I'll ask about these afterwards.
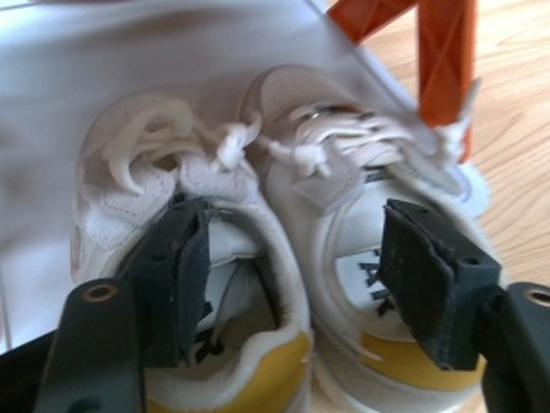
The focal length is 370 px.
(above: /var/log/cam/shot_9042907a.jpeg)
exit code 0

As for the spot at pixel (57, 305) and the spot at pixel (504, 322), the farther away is the spot at pixel (57, 305).
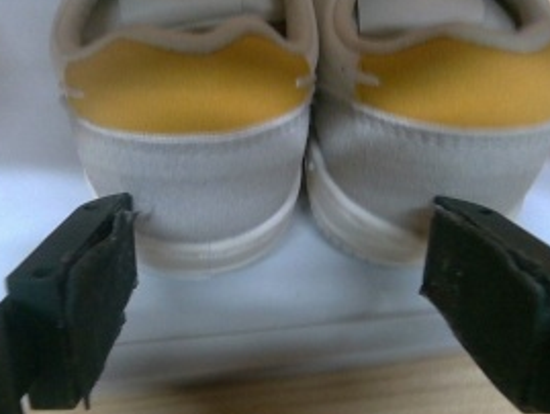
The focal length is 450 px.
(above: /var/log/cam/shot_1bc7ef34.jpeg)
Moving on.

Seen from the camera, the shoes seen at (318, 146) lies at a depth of 10.8 centimeters.
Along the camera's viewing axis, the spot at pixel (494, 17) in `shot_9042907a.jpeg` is 30.9 centimeters out.
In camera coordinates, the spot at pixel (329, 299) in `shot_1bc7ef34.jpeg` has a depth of 13.0 centimeters.
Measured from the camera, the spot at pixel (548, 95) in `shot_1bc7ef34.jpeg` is 9.4 centimeters away.
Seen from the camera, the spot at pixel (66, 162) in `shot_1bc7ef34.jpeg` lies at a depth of 14.0 centimeters.
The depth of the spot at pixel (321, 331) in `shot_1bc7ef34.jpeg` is 12.4 centimeters.
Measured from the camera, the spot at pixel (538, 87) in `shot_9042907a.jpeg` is 26.8 centimeters away.
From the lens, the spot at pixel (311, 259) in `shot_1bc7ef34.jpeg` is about 13.5 centimeters away.
